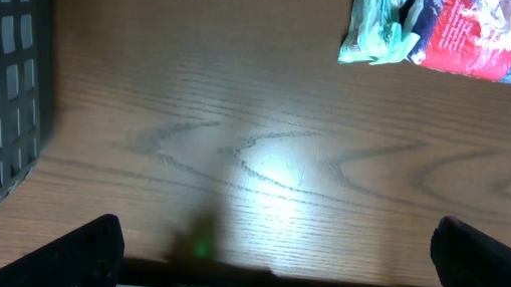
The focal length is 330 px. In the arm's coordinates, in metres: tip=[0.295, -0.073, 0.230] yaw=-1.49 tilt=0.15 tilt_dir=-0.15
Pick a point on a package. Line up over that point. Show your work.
Package: at (492, 18)
Going straight down, the gripper lands at: (266, 78)
Error right in the picture: about 0.175 m
Error up in the picture: about 0.062 m
Picture right, in the arm's axes = (cos(yaw), sin(yaw)) = (cos(-1.49), sin(-1.49)) = (0.081, -0.997)
Picture up, in the arm's axes = (-sin(yaw), cos(yaw)) = (0.997, 0.081)
Move = error right * picture right + error up * picture up = 0.175 * (0.081, -0.997) + 0.062 * (0.997, 0.081) = (0.076, -0.169) m
New position = tip + move = (0.295, -0.073) + (0.076, -0.169) = (0.371, -0.242) m
Distance to move = sqrt(0.076^2 + (-0.169)^2) = 0.185 m
Lined up before moving (within 0.02 m)? 0.185 >= 0.02, so no
